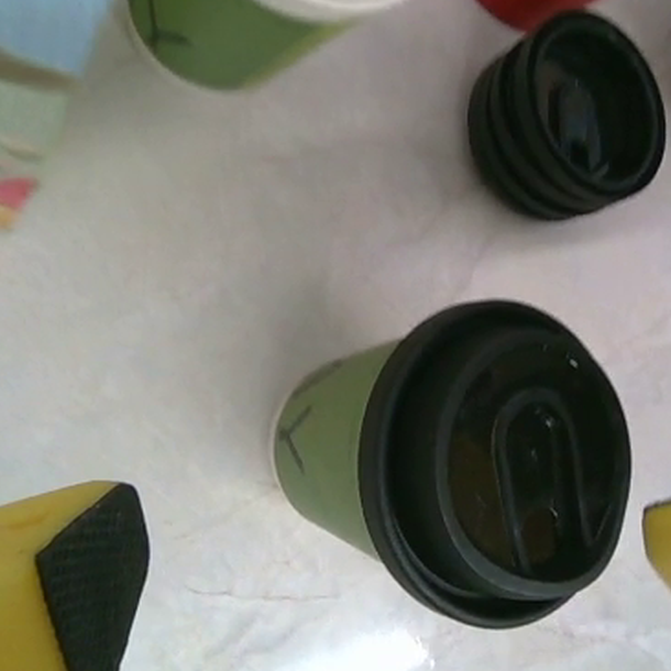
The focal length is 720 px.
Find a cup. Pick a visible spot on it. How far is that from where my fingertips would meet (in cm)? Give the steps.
Where the fingertips would meet: at (432, 518), depth ≈ 9.3 cm
Cup: at (459, 450), depth ≈ 18.3 cm
Forward = object depth - fingertip depth = 18.3 - 9.3 = 9.0 cm
Right of the fingertips ≈ 0.8 cm
Down from the fingertips ≈ 1.7 cm
Total distance = sqrt(forward^2 + right^2 + down^2) = sqrt(9.0^2 + 0.8^2 + 1.7^2) = 9.2 cm
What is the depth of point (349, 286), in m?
0.308
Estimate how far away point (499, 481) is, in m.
0.185
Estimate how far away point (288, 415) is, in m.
0.261
